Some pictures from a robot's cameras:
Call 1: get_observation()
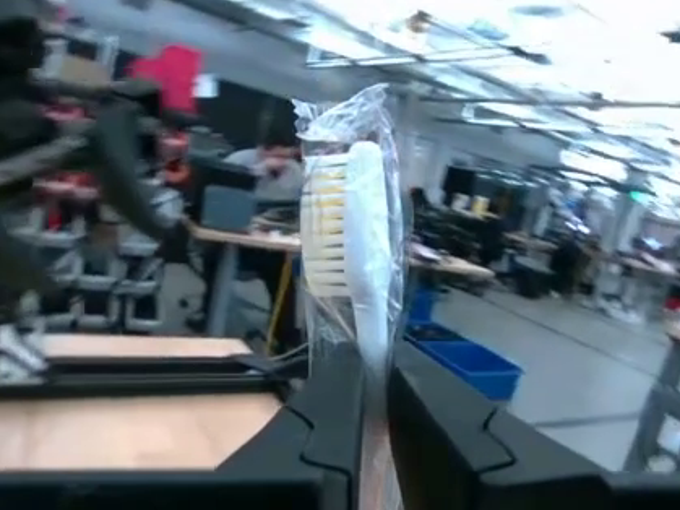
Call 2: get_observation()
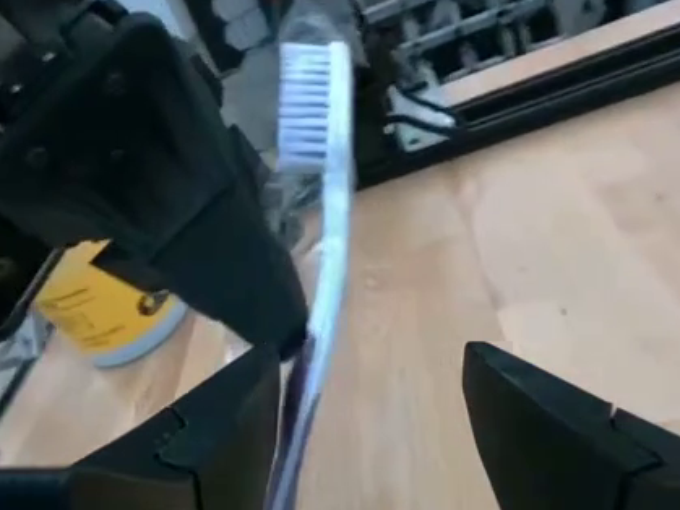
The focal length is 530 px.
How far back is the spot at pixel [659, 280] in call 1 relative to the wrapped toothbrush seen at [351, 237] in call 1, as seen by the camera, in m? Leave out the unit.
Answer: 5.07
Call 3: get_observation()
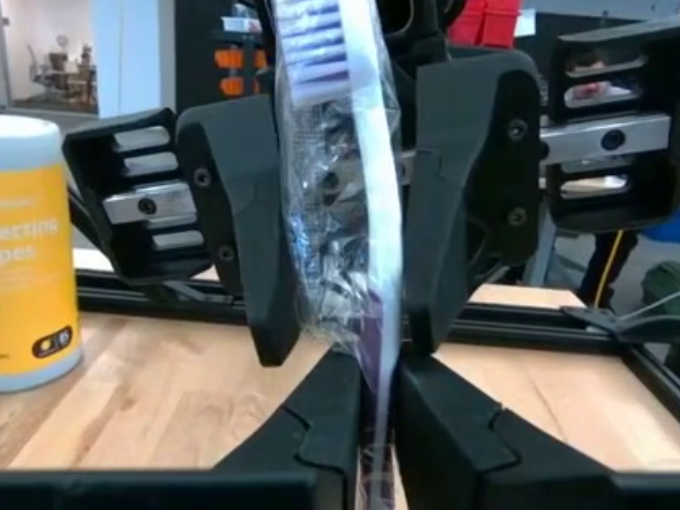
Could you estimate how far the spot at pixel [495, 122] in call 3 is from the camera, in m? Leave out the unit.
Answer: 0.14
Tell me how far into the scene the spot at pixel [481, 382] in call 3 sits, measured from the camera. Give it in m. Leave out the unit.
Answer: 0.51
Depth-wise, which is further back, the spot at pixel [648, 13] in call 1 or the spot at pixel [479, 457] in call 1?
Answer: spot at pixel [648, 13] in call 1
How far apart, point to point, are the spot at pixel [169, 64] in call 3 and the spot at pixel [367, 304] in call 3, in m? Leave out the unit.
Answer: 4.94
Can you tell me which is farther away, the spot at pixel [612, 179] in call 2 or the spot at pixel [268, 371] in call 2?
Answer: spot at pixel [612, 179] in call 2
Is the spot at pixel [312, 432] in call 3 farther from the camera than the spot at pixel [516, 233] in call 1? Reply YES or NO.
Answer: NO
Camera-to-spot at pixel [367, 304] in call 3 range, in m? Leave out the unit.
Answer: 0.09
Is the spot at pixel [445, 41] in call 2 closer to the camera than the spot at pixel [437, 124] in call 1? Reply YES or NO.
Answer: YES
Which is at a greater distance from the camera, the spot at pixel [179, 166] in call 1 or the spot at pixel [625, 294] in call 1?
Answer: spot at pixel [625, 294] in call 1
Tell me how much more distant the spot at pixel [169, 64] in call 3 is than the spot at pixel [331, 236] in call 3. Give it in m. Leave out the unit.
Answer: 4.41
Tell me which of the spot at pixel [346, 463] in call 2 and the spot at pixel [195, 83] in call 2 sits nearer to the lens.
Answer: spot at pixel [195, 83] in call 2
